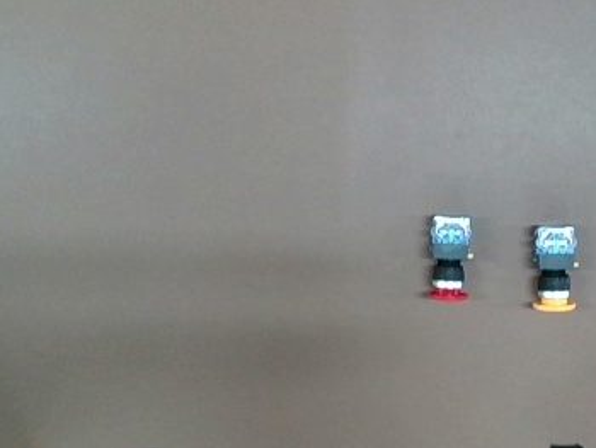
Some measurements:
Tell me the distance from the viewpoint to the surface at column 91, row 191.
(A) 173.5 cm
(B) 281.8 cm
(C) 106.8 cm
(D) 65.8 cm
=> D
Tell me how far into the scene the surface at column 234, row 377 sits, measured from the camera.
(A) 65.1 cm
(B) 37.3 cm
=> A
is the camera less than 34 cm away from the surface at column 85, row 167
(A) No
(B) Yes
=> A
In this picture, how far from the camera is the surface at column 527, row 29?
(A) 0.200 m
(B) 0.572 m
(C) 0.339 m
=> B
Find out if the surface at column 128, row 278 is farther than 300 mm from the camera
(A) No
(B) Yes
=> B
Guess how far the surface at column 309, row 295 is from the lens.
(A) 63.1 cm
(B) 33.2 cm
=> A
